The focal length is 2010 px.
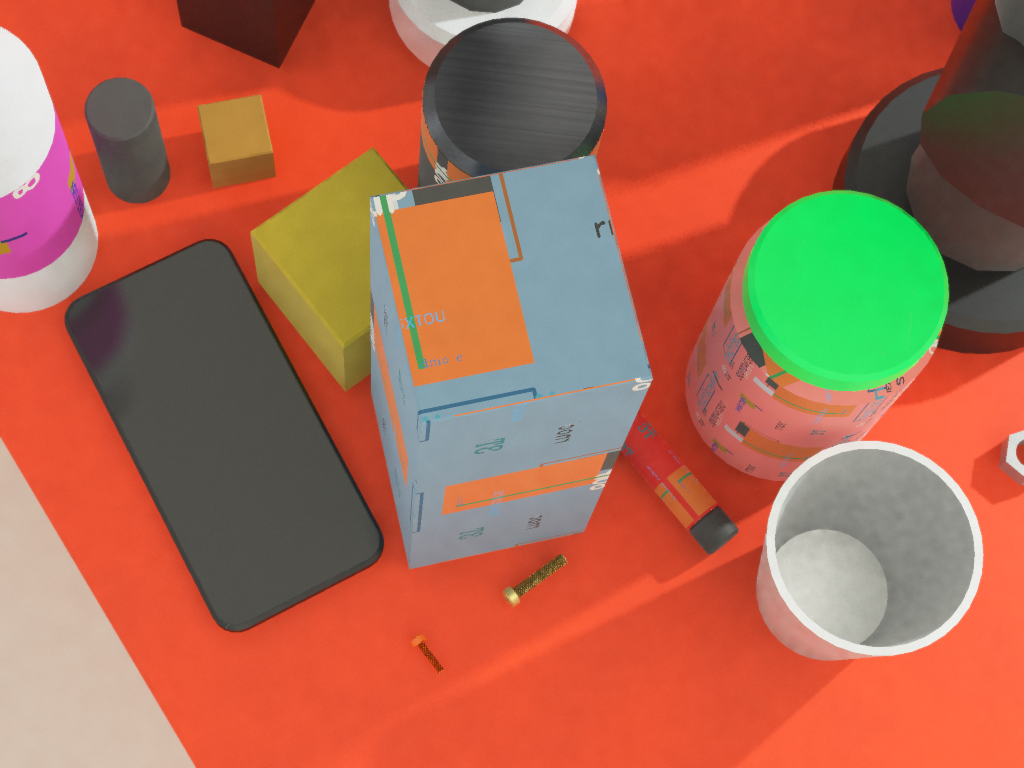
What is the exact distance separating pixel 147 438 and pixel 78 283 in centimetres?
7.3

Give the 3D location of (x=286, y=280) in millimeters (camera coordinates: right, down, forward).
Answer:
(-85, -39, 760)

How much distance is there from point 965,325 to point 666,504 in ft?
0.45

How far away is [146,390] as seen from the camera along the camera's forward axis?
0.79m

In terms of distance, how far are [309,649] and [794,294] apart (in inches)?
9.28

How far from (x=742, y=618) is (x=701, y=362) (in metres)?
0.10

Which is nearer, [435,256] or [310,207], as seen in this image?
[435,256]

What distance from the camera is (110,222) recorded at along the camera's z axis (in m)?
0.82

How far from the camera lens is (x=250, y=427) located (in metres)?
0.79

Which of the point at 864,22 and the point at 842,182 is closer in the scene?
the point at 842,182

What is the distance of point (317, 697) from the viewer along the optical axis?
768mm

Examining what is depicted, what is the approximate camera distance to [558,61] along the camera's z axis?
0.72 meters

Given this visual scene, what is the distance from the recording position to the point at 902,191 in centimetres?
80.7

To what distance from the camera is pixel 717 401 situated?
759mm

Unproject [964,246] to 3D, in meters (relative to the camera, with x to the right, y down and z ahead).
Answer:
(0.177, -0.054, 0.786)

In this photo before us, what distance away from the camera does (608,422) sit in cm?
63.3

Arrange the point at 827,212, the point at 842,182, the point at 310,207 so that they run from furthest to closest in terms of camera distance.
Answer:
the point at 842,182 > the point at 310,207 > the point at 827,212
